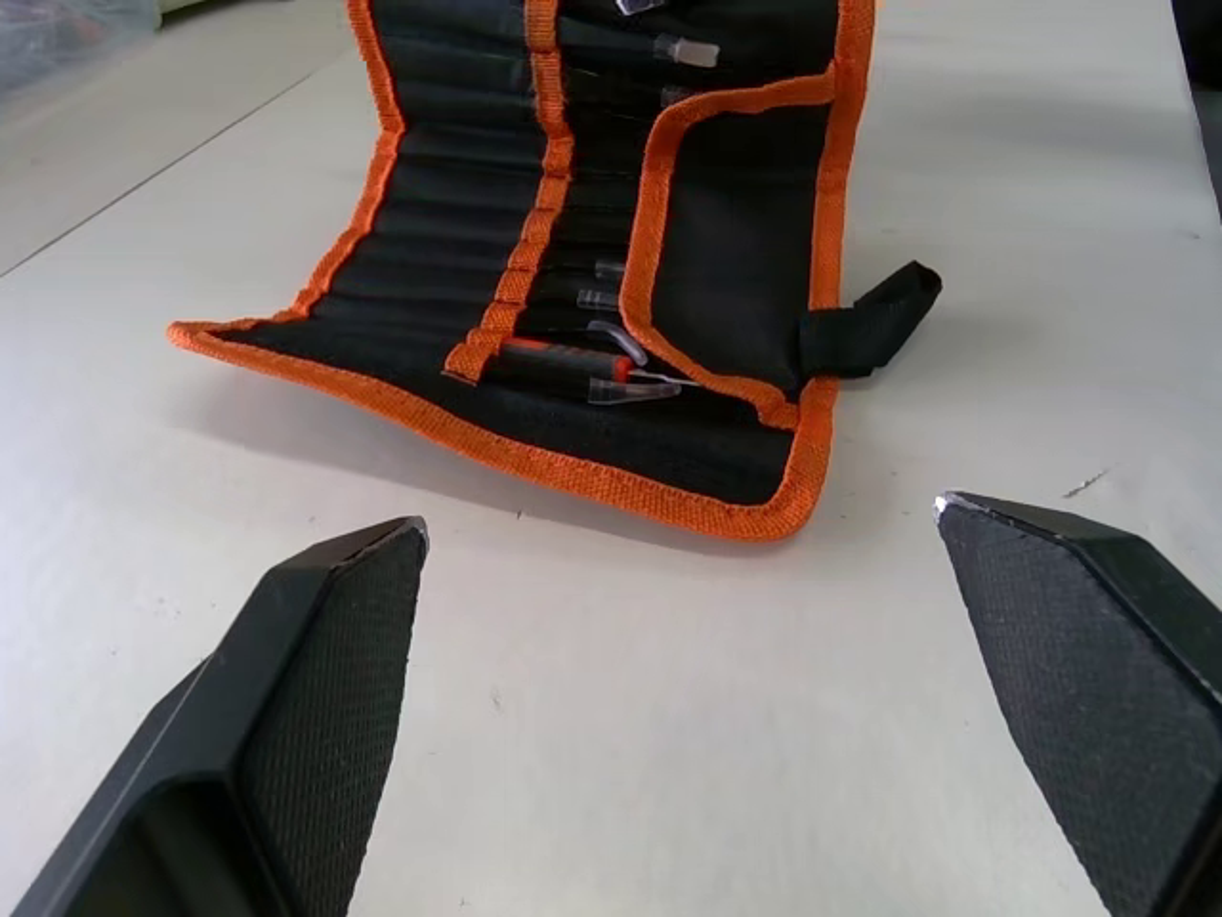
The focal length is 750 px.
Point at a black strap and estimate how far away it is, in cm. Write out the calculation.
Location: (854, 342)
Edges: (859, 299), (889, 359)
Apparent span = √((889 − 859)² + (359 − 299)²) = 67 px
True span ≈ 1.9 cm
Distance from the camera = focal length × true span ÷ apparent span = 750 × 1.9 ÷ 67 = 21.3 cm
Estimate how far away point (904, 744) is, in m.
0.137
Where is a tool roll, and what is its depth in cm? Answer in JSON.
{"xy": [579, 281], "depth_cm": 22.8}
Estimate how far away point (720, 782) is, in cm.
13.4
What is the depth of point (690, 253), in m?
0.231
